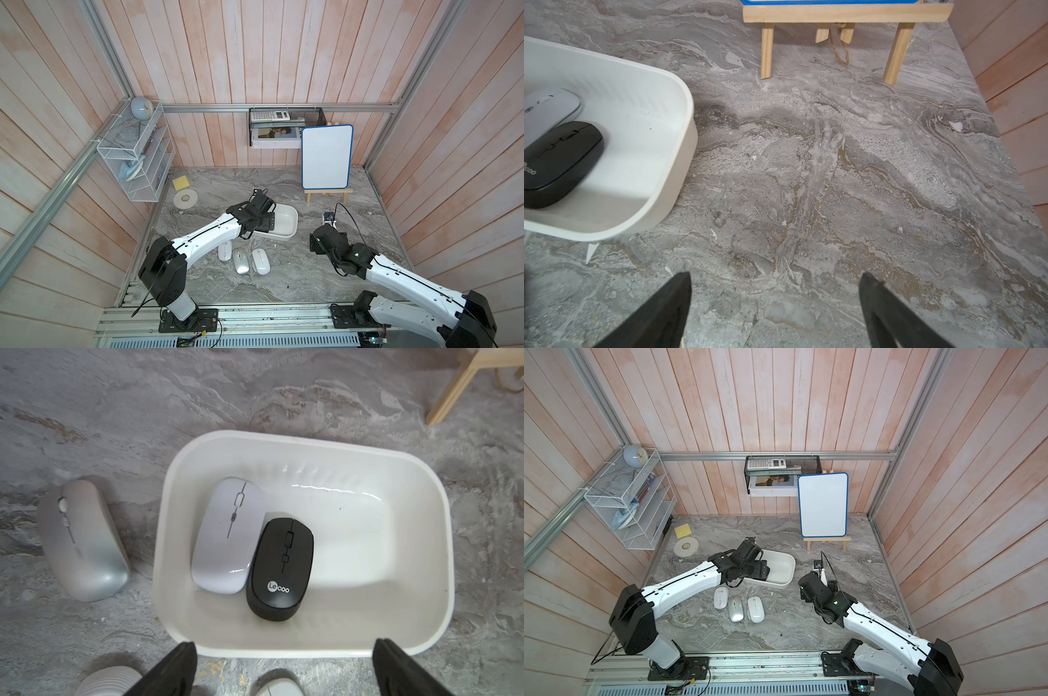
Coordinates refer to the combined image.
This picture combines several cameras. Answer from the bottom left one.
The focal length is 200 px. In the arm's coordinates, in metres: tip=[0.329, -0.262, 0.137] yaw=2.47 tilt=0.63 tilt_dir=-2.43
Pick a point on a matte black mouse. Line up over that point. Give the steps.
Matte black mouse: at (280, 569)
Spot straight below the gripper: (271, 607)
Offset right in the image: about 0.009 m
Offset up in the image: about 0.031 m
Image right, in the arm's axes = (cos(yaw), sin(yaw)) = (cos(2.47), sin(2.47)) = (-0.783, 0.622)
Image up, in the arm's axes = (-sin(yaw), cos(yaw)) = (-0.622, -0.783)
Move = offset right * image right + offset up * image up = 0.009 * (-0.783, 0.622) + 0.031 * (-0.622, -0.783) = (-0.026, -0.019) m
Target = tip + move = (0.329, -0.262) + (-0.026, -0.019) = (0.303, -0.281) m
Length of the move = sqrt((-0.026)^2 + (-0.019)^2) = 0.032 m
Lined up to begin with (within 0.02 m)? 0.032 >= 0.02, so no
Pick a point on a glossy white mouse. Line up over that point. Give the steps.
Glossy white mouse: at (228, 535)
Spot straight below the gripper: (271, 607)
Offset right in the image: about -0.041 m
Offset up in the image: about 0.062 m
Image right, in the arm's axes = (cos(yaw), sin(yaw)) = (cos(2.47), sin(2.47)) = (-0.783, 0.622)
Image up, in the arm's axes = (-sin(yaw), cos(yaw)) = (-0.622, -0.783)
Move = offset right * image right + offset up * image up = -0.041 * (-0.783, 0.622) + 0.062 * (-0.622, -0.783) = (-0.006, -0.074) m
Target = tip + move = (0.329, -0.262) + (-0.006, -0.074) = (0.323, -0.336) m
Length of the move = sqrt((-0.006)^2 + (-0.074)^2) = 0.074 m
Lined up to begin with (within 0.02 m)? 0.074 >= 0.02, so no
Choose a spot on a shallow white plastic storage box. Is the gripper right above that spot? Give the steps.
Shallow white plastic storage box: at (417, 567)
Spot straight below the gripper: (271, 607)
Offset right in the image: about 0.148 m
Offset up in the image: about 0.033 m
Image right, in the arm's axes = (cos(yaw), sin(yaw)) = (cos(2.47), sin(2.47)) = (-0.783, 0.622)
Image up, in the arm's axes = (-sin(yaw), cos(yaw)) = (-0.622, -0.783)
Move = offset right * image right + offset up * image up = 0.148 * (-0.783, 0.622) + 0.033 * (-0.622, -0.783) = (-0.136, 0.066) m
Target = tip + move = (0.329, -0.262) + (-0.136, 0.066) = (0.193, -0.196) m
Length of the move = sqrt((-0.136)^2 + 0.066^2) = 0.151 m
Lined up (within 0.02 m)? 0.151 >= 0.02, so no
